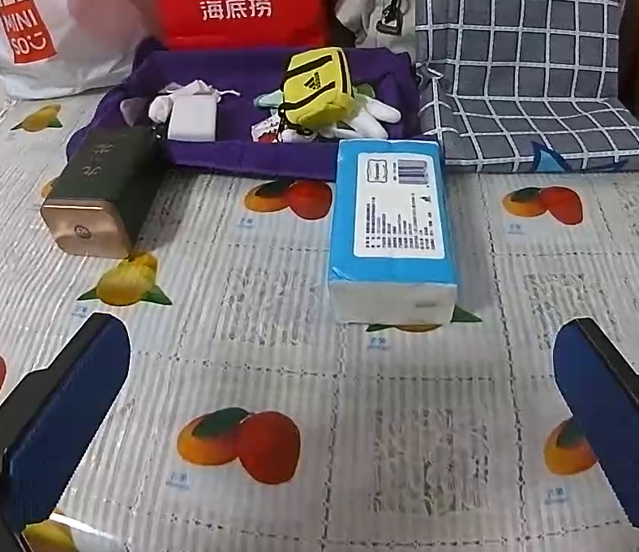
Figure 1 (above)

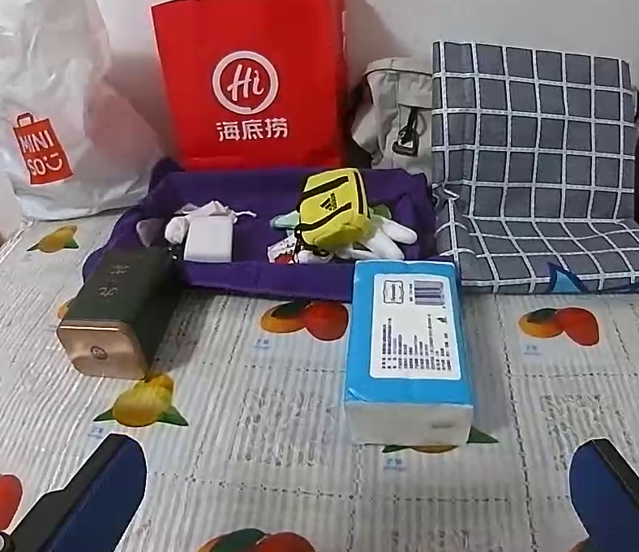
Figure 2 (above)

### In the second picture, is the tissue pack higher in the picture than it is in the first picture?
no

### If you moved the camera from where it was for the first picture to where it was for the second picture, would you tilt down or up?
up

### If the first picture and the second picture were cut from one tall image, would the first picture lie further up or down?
down

